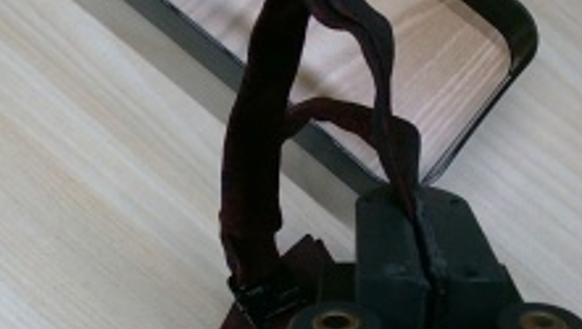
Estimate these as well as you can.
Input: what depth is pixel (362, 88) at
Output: Depth: 23.8 centimetres.
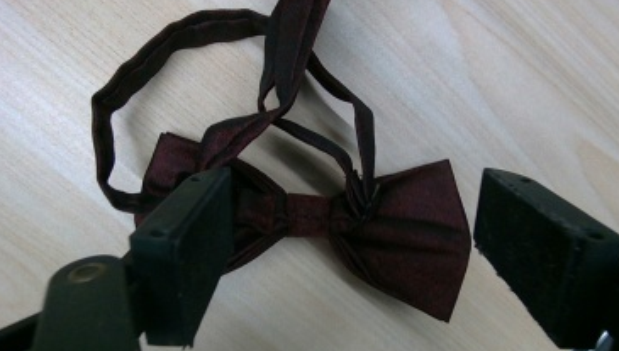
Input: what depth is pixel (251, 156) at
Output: Depth: 14.7 centimetres.
